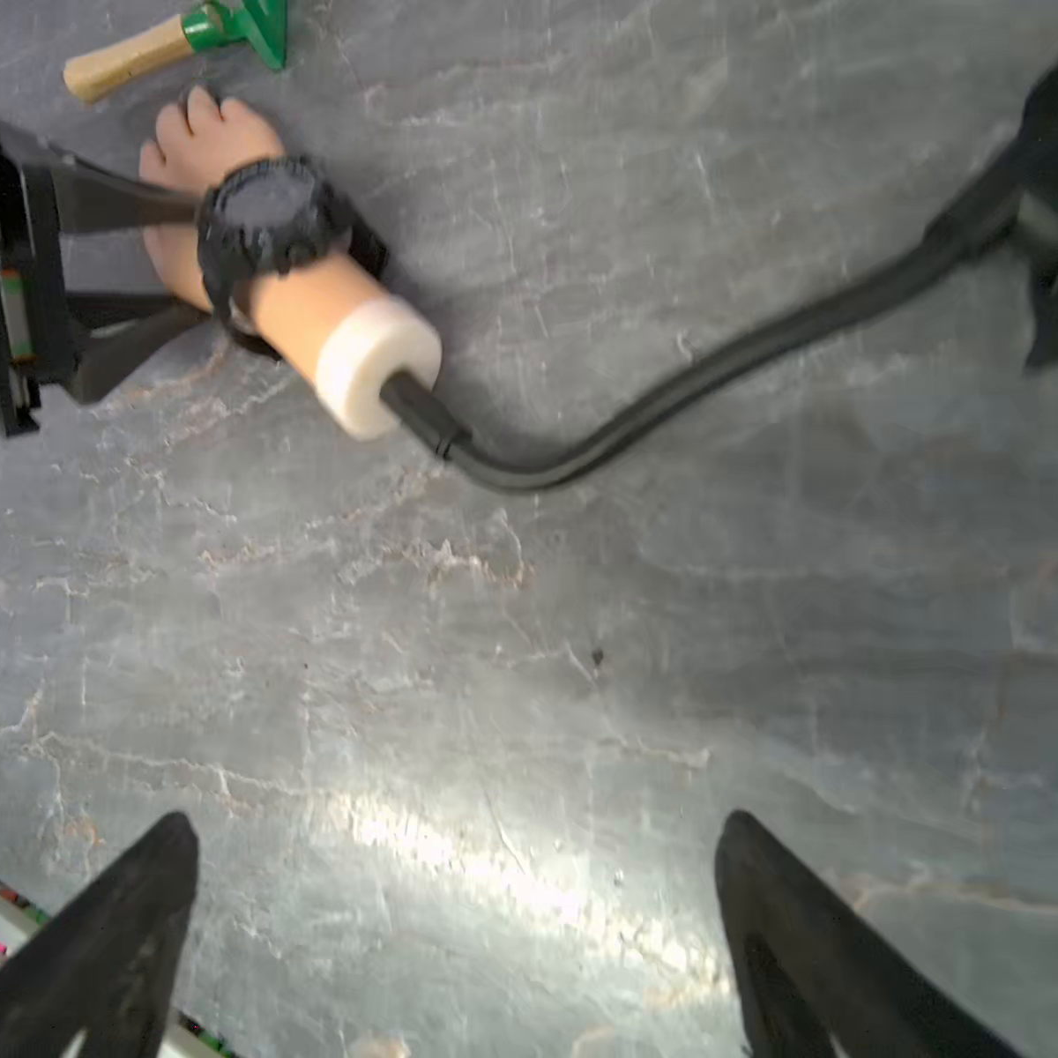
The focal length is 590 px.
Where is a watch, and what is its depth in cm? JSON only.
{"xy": [272, 215], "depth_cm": 22.5}
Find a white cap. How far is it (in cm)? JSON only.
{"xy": [376, 365], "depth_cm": 21.7}
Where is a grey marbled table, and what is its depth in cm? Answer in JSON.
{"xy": [422, 642], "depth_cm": 23.1}
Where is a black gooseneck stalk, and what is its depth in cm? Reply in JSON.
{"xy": [699, 383], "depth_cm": 20.4}
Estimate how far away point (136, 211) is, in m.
0.223
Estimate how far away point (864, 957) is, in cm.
6.6
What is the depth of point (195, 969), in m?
0.247
